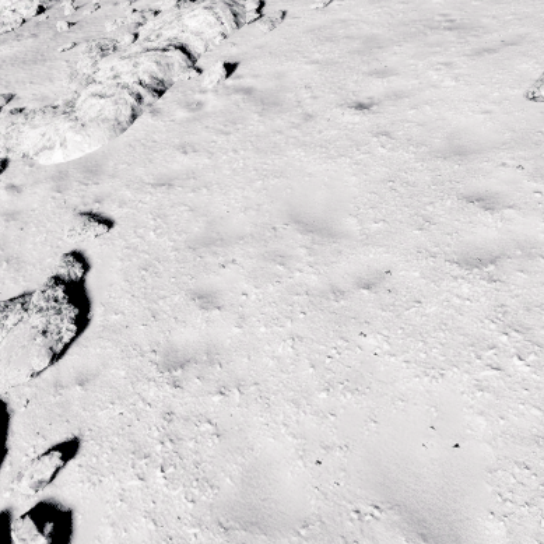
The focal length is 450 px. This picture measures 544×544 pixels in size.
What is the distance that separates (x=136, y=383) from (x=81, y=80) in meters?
11.2

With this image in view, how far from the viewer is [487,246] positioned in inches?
242

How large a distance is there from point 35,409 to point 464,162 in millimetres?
7344

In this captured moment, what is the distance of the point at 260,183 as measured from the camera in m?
8.12

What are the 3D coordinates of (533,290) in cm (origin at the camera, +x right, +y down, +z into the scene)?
(304, 24, 560)

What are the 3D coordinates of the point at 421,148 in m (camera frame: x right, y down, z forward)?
(2.38, -1.97, 7.71)

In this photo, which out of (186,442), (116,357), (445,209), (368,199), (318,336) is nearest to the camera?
(186,442)

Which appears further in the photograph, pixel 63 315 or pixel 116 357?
pixel 63 315

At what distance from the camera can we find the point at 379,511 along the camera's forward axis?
4413 mm

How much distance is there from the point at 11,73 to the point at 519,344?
18.5 metres

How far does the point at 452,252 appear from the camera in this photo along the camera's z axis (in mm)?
6200

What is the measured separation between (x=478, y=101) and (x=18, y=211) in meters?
9.30

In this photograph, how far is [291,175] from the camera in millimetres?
8068

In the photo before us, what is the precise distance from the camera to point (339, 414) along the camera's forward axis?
5.10 metres

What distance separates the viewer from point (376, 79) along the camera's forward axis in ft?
31.0

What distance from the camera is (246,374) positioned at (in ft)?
18.6

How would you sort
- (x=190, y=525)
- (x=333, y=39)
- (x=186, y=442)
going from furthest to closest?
(x=333, y=39) → (x=186, y=442) → (x=190, y=525)

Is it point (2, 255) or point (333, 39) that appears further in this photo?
point (333, 39)

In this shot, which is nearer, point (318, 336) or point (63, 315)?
point (318, 336)

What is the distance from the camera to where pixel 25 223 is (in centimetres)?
911

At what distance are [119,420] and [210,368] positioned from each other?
137cm

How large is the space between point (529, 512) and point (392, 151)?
5549 mm

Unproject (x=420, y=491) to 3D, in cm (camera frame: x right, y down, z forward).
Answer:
(144, 218, 446)
